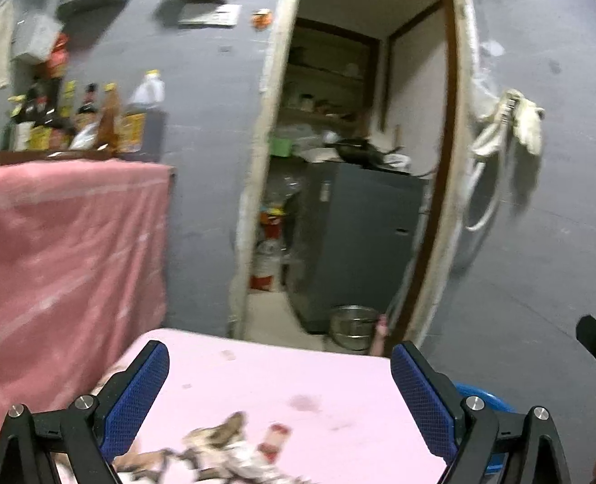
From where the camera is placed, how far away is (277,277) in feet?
5.876

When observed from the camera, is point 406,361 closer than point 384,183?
Yes

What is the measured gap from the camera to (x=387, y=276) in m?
1.341

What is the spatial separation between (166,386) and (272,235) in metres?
1.473

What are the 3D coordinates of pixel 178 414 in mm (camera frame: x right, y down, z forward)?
(-132, 191, 245)

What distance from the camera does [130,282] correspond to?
42.8 cm

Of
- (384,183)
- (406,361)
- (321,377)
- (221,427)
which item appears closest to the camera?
(406,361)

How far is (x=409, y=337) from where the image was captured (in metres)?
1.034

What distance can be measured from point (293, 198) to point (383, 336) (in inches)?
39.92

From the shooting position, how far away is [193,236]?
75.5 centimetres

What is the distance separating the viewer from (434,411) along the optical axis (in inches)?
2.64

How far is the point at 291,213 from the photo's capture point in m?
1.808

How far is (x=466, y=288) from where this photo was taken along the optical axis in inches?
36.36

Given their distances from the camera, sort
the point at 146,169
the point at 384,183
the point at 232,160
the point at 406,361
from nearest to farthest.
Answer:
the point at 406,361 → the point at 146,169 → the point at 232,160 → the point at 384,183

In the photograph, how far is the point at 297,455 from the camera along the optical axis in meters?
0.227

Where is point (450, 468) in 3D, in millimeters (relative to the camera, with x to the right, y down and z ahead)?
(38, 52, 41)

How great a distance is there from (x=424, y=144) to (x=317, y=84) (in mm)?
1034

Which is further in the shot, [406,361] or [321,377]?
[321,377]

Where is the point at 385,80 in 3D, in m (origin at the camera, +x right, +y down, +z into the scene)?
(0.682, -1.244, 1.793)

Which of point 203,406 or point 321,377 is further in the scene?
point 321,377

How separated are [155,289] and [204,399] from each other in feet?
1.292

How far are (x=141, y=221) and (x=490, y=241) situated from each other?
1062 mm

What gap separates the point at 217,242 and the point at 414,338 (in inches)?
33.54
